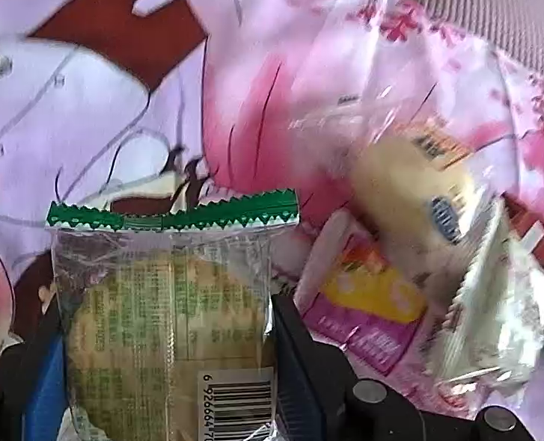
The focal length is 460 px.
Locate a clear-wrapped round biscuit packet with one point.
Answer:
(170, 331)

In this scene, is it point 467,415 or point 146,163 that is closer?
point 467,415

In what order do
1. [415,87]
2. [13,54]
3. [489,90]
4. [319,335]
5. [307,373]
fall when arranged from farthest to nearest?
1. [489,90]
2. [415,87]
3. [13,54]
4. [319,335]
5. [307,373]

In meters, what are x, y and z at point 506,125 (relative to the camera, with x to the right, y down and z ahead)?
(0.160, -0.058, 0.274)

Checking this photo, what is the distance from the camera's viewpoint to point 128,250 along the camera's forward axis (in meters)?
0.103

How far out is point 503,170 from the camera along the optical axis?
25.5cm

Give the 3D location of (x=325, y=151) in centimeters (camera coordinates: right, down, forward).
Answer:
(2.6, -3.2, 21.7)

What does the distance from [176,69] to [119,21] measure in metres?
0.046

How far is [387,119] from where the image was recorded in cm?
24.1

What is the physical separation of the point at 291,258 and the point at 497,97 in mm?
201

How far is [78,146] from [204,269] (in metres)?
0.107

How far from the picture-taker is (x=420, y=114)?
252 millimetres

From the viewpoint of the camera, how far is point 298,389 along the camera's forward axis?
3.58 inches

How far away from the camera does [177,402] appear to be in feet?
0.316

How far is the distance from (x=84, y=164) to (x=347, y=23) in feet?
0.603

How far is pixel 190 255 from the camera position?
106 mm

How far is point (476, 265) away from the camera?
0.490 feet

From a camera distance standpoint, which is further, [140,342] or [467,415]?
[467,415]
